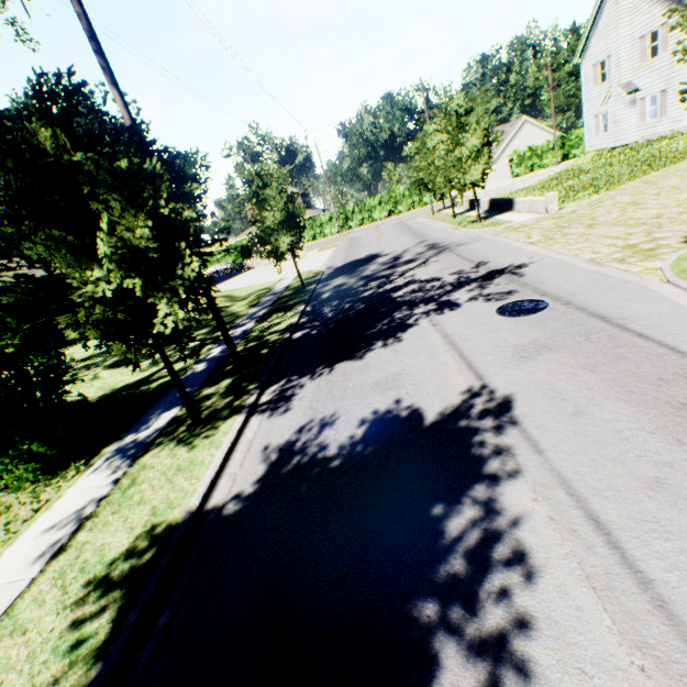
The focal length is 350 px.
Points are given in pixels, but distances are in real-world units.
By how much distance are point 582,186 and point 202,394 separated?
964 inches

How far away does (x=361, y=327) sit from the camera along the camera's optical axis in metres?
10.5

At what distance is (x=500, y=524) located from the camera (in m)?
3.59

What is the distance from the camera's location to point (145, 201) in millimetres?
5291

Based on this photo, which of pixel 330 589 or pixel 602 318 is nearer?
pixel 330 589

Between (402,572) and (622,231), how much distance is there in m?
12.9

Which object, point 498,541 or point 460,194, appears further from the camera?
point 460,194

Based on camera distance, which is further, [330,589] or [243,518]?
[243,518]

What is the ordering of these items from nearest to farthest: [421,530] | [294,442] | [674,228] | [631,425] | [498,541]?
[498,541]
[421,530]
[631,425]
[294,442]
[674,228]

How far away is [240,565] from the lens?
13.4ft

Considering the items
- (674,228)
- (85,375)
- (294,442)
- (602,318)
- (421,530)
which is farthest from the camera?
(85,375)

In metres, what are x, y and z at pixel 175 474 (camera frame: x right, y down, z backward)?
(-2.89, 2.24, -6.05)

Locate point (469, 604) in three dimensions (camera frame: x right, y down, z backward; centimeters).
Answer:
(108, 223, -303)

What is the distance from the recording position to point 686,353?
515 centimetres

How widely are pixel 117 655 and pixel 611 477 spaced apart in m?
5.29

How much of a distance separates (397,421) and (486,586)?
276cm

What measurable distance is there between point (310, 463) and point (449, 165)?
1915 centimetres

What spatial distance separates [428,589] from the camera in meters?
3.23

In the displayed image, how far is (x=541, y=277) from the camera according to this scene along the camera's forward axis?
975 centimetres

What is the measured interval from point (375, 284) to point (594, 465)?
12.0 meters

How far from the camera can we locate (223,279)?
3248 centimetres

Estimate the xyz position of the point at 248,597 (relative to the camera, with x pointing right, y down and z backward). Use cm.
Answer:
(-99, 266, -370)

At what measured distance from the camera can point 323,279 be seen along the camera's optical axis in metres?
20.2
